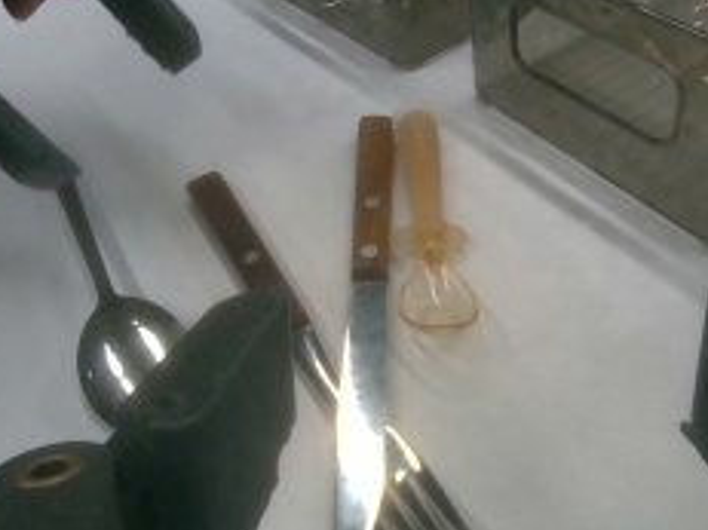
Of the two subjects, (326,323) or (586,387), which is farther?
(326,323)

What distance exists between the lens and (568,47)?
0.250 m

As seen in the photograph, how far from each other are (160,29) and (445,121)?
0.413ft

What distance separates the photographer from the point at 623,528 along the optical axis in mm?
170

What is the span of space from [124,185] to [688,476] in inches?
10.17

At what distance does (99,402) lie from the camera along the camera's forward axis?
0.728ft

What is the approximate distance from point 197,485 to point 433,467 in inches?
5.30

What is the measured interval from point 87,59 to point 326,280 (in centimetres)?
24.0

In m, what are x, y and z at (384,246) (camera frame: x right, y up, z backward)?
(0.012, 0.007, -0.247)

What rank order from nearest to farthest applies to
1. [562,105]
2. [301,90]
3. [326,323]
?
[326,323] < [562,105] < [301,90]

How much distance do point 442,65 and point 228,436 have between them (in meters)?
0.300

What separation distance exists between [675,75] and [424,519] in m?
0.157

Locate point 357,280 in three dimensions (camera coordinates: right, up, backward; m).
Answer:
(0.002, -0.006, -0.241)

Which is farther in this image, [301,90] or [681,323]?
[301,90]

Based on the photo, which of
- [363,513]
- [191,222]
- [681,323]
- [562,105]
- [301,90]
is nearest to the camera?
[363,513]

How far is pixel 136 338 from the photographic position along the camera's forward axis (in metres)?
0.232

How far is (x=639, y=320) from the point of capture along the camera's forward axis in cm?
21.5

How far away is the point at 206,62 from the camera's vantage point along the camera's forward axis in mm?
380

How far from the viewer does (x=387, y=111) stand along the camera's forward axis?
323 mm

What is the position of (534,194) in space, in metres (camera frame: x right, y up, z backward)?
(0.074, 0.029, -0.266)

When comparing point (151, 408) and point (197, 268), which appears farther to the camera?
point (197, 268)

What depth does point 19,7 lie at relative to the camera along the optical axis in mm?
271

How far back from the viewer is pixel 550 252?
24.3 cm
